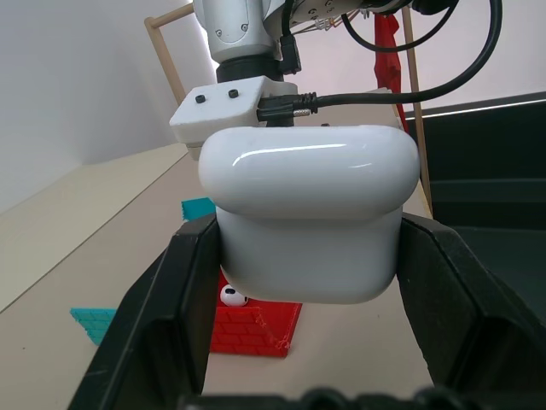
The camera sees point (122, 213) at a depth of 46.6 centimetres.
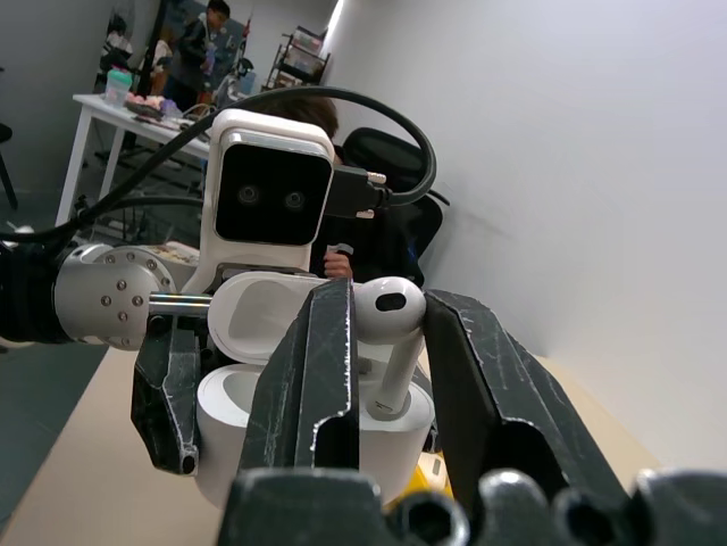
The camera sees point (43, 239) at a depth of 24.3 centimetres.
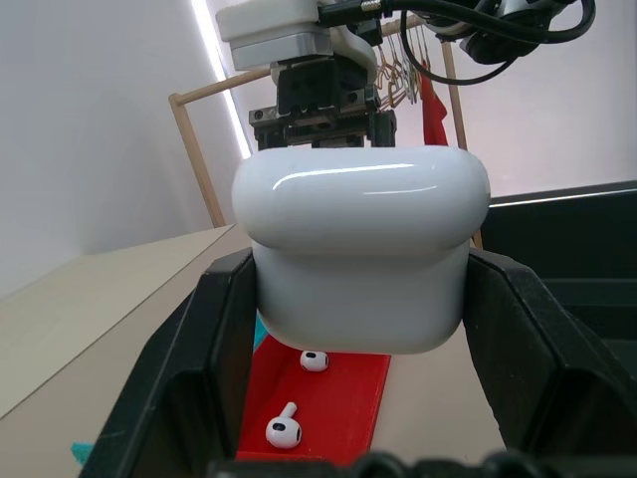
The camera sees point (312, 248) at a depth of 8.0 centimetres.
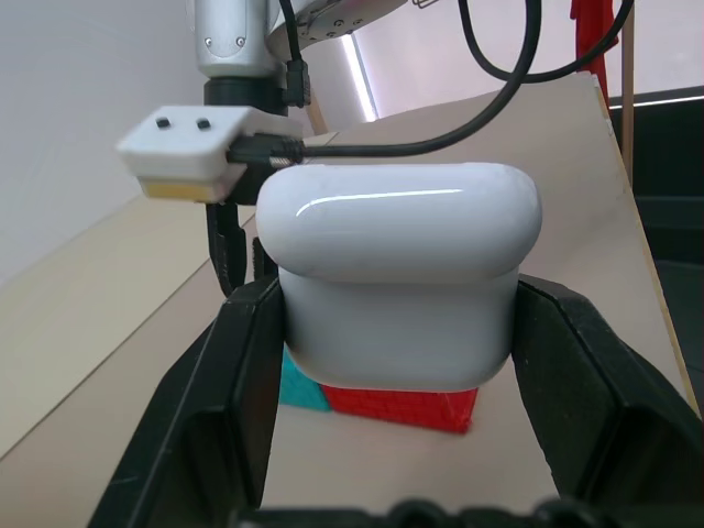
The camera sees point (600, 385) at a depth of 6.1 centimetres.
